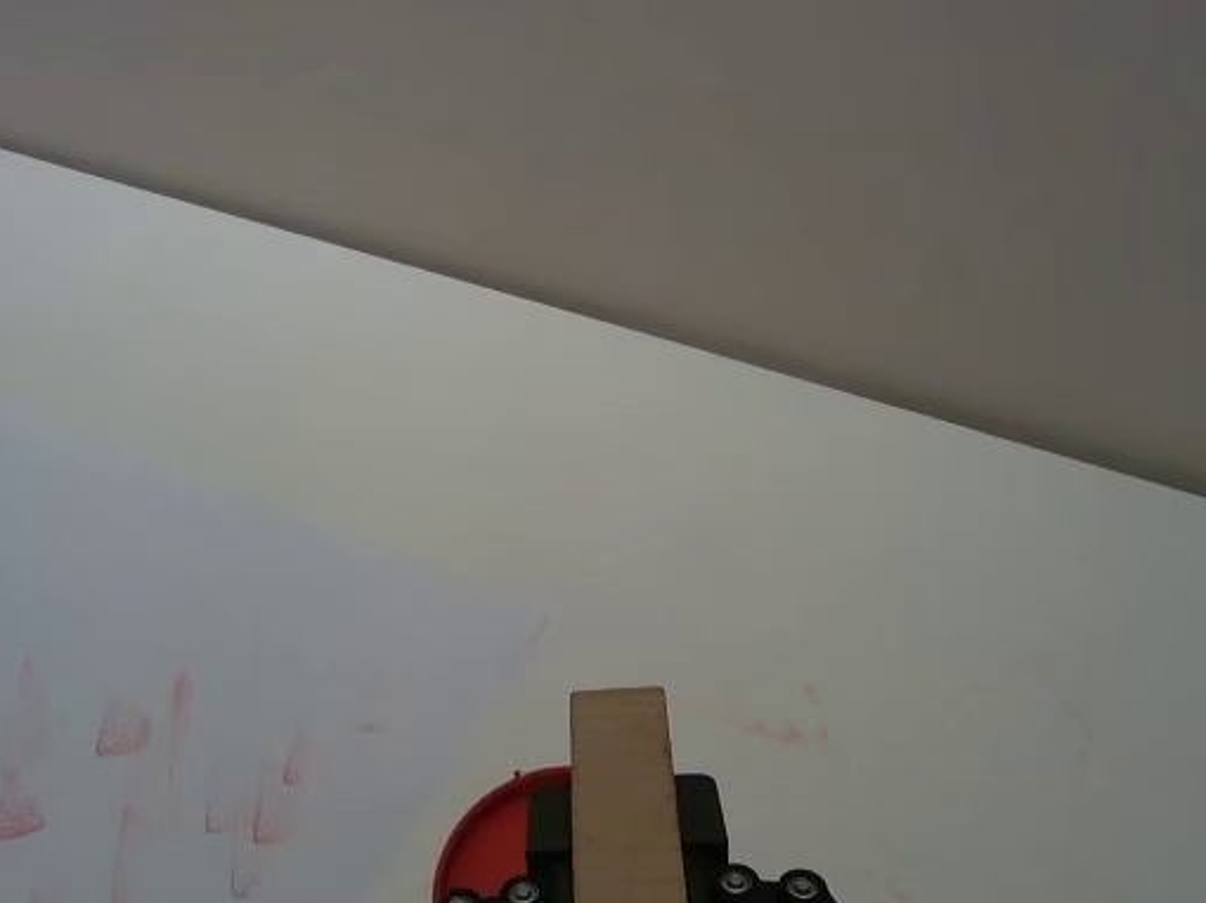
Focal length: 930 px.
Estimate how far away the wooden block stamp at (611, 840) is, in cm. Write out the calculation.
Actual size ~ 1.8 cm
Edges: (570, 842), (681, 838)
Size in the image = sqrt((681 - 570)**2 + (842 - 838)**2) = 111 px
Distance = focal length * actual size / size in the image = 930 * 1.8 / 111 = 15.1 cm
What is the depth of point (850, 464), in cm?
35.0
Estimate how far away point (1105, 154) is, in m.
0.308
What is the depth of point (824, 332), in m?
0.381
